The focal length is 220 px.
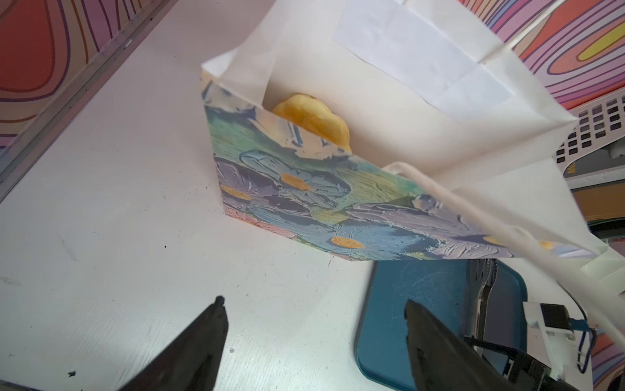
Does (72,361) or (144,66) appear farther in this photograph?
(144,66)

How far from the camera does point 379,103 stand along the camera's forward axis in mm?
193

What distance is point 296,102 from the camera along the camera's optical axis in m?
0.198

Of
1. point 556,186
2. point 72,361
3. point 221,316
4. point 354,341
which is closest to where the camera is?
point 221,316

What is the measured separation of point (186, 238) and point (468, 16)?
0.337m

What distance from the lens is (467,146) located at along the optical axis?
0.639 ft

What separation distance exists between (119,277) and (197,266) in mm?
81

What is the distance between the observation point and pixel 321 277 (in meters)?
0.334

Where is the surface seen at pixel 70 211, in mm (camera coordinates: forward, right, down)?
(251, -279, 20)

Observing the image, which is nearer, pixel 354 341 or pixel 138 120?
pixel 138 120

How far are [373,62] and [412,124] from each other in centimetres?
6.4

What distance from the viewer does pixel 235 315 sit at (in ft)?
0.934

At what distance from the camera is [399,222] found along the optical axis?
0.136m

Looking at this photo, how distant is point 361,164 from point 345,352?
33.3 cm

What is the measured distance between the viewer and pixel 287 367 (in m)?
0.292

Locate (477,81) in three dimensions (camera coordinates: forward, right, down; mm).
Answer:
(153, 115, -73)

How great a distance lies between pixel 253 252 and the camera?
0.308 metres

